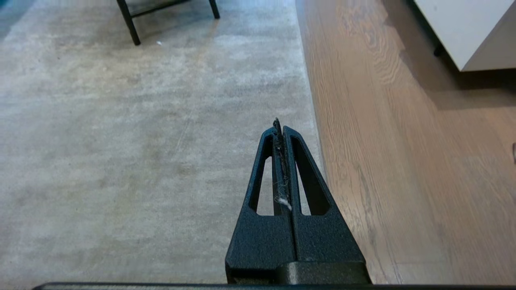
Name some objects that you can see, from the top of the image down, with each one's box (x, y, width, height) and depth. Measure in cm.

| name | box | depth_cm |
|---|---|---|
| grey rug | [0, 0, 320, 288] | 86.2 |
| white cabinet | [415, 0, 101, 71] | 76.7 |

